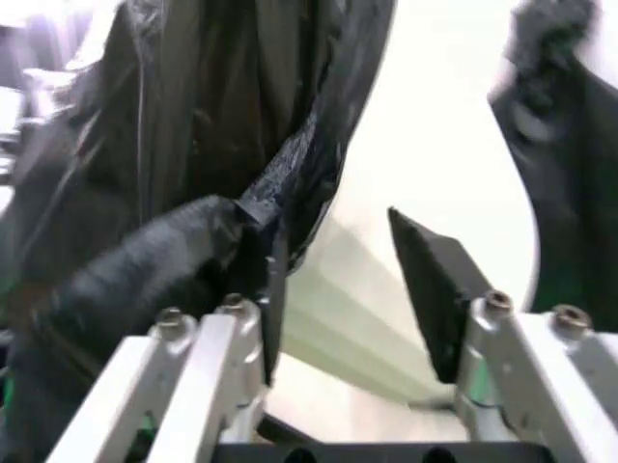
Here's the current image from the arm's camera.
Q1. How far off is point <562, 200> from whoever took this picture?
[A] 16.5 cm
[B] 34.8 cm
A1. B

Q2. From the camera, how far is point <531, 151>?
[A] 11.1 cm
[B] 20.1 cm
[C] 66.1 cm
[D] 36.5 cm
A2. D

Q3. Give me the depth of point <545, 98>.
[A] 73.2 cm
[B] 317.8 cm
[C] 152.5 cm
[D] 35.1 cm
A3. D

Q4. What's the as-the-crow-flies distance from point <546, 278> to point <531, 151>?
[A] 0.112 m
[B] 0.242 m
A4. A

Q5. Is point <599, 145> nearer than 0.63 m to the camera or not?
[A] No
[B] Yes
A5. B

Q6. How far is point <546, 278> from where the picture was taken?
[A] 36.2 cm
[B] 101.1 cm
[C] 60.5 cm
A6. A

